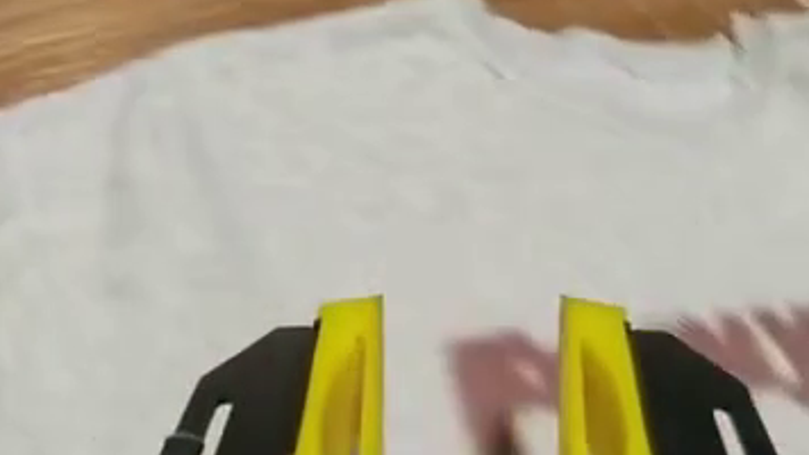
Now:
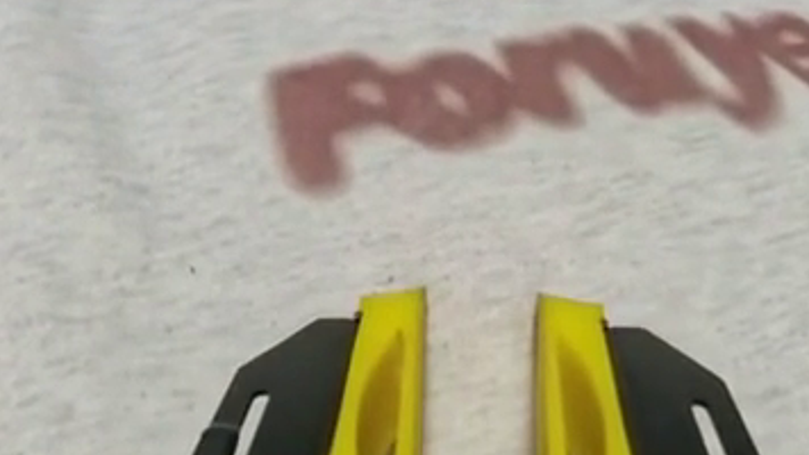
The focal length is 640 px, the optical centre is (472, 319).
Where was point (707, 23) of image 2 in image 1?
[779, 315]
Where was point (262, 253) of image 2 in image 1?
out of view
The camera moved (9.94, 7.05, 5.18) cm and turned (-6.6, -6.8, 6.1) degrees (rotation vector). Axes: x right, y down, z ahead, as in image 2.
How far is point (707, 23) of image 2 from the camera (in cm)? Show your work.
Match in image 1: (779, 315)
Lens distortion: too large to triangulate
Depth: about 25.7 cm
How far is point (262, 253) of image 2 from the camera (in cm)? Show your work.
Match in image 1: out of view, so can't triangulate
Depth: about 19.6 cm
